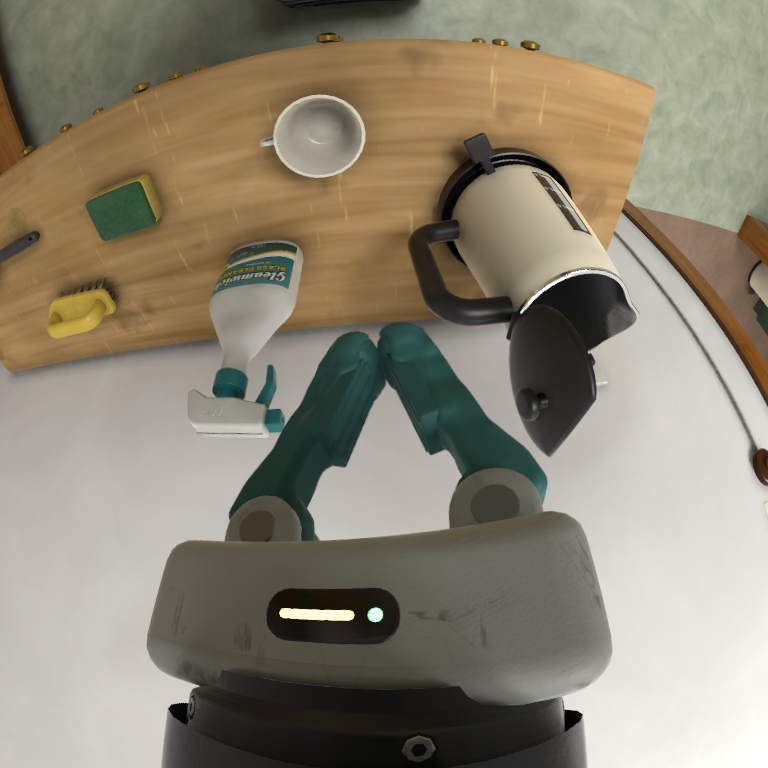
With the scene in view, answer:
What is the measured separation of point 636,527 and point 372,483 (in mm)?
350

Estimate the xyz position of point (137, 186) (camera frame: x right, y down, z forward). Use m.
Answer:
(-0.287, -0.230, 0.306)

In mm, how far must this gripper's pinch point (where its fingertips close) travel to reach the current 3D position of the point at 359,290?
413

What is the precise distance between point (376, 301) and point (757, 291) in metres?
2.619

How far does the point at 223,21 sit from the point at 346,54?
93.8 centimetres

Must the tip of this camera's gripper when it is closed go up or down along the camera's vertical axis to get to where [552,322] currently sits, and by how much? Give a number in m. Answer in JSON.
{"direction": "up", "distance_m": 0.030}

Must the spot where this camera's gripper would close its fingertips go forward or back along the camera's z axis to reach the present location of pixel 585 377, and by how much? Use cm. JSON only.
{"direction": "forward", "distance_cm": 7.2}

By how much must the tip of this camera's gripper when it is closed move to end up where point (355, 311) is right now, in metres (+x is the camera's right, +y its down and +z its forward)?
(-0.043, -0.101, 0.425)

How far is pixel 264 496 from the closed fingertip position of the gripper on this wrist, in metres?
0.064

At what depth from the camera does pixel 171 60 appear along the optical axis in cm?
66.0

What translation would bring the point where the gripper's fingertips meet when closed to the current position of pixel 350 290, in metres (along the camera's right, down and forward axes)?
(-0.048, -0.126, 0.390)

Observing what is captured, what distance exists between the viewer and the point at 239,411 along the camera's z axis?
29.2 centimetres

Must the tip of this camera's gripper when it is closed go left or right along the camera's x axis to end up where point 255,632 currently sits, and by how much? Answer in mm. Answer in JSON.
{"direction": "left", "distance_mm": 17}

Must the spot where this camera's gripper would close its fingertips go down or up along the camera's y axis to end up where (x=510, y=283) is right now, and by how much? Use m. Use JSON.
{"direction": "up", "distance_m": 0.075}

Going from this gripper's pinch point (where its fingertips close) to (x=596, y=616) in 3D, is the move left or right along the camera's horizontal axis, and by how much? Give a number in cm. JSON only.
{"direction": "right", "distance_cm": 2.7}

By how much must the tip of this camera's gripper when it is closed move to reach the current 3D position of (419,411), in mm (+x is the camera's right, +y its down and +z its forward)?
(9, 18, -36)

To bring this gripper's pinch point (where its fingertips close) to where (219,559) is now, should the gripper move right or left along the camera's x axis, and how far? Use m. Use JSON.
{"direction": "left", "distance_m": 0.027}

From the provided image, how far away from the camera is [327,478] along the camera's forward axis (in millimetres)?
425

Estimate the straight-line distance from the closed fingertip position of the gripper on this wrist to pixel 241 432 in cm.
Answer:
21.7

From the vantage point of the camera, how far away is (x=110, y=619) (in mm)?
299
